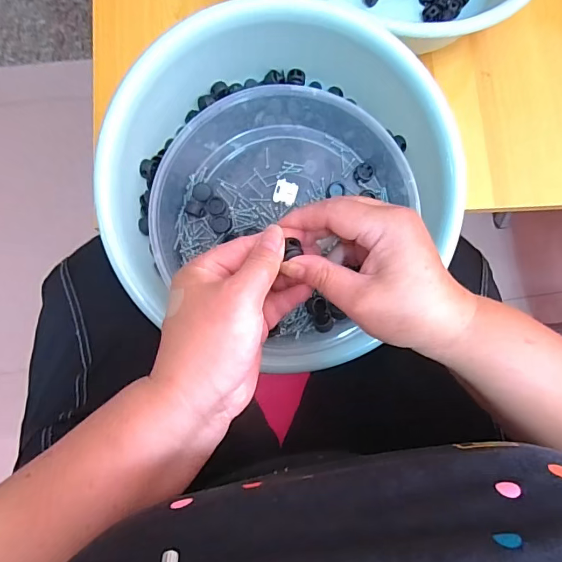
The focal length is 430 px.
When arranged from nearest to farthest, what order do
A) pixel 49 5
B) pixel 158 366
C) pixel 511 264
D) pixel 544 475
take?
pixel 544 475 → pixel 158 366 → pixel 511 264 → pixel 49 5

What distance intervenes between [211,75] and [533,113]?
1.248 ft

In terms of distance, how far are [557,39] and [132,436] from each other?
65.0cm

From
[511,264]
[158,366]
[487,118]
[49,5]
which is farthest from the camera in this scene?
[49,5]

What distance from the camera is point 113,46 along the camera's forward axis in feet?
1.668

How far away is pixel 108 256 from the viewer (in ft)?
1.186

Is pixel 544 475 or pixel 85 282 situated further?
pixel 85 282

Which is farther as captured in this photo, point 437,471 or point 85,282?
point 85,282

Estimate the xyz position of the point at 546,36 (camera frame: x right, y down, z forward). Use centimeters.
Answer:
(33.4, -30.8, 53.1)

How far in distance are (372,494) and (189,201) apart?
0.305 meters

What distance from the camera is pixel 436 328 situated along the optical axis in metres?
0.252

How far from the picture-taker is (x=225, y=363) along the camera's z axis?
0.768ft

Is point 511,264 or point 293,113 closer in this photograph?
point 293,113

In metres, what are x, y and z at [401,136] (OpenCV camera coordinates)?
(0.118, -0.141, 0.416)

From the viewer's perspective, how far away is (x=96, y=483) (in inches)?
8.33

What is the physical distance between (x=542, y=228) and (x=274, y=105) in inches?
39.84

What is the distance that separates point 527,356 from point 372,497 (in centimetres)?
13.5

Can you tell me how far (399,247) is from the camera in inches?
9.82

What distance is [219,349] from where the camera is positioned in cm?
23.3

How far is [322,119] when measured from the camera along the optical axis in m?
0.435

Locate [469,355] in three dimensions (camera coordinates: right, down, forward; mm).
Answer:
(113, 45, 254)

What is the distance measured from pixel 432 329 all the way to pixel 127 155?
0.284 m

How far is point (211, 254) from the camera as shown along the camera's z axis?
0.276 meters
